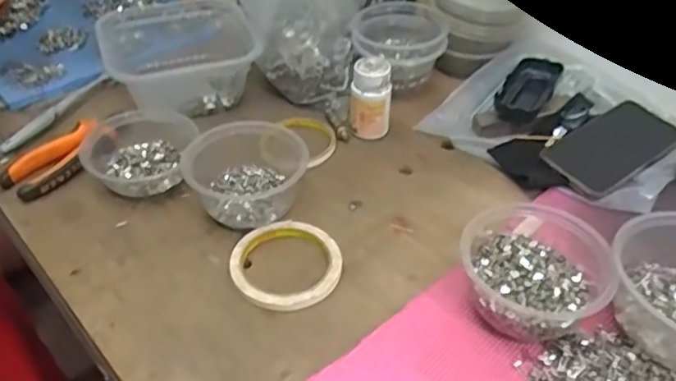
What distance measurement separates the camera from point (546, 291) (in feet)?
1.54

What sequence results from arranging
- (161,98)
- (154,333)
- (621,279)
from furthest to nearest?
1. (161,98)
2. (154,333)
3. (621,279)

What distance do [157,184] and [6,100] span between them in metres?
0.26

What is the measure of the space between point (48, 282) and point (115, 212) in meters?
0.09

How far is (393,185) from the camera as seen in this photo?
62.9cm

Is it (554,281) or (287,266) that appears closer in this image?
(554,281)

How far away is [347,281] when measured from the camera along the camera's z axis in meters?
0.54

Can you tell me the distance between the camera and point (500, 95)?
2.288 feet

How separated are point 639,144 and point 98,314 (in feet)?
1.85

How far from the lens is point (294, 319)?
504 mm

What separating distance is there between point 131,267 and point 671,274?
0.47 m

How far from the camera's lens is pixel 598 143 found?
65.0 centimetres

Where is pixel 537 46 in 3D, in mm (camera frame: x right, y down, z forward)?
(256, -184, 780)

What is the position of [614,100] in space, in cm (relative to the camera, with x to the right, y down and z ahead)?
(31.7, -10.3, 70.0)

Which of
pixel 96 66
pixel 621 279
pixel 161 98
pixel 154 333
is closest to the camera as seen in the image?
pixel 621 279

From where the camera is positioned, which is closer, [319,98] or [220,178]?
[220,178]

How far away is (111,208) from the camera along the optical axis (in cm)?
59.8

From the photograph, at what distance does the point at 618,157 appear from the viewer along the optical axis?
63.8 centimetres

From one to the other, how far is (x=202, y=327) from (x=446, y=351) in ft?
0.64

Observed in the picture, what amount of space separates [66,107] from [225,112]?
7.14 inches

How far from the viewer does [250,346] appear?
1.589 feet

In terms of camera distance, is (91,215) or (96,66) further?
(96,66)

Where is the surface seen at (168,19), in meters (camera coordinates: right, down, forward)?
(-0.225, -0.227, 0.810)
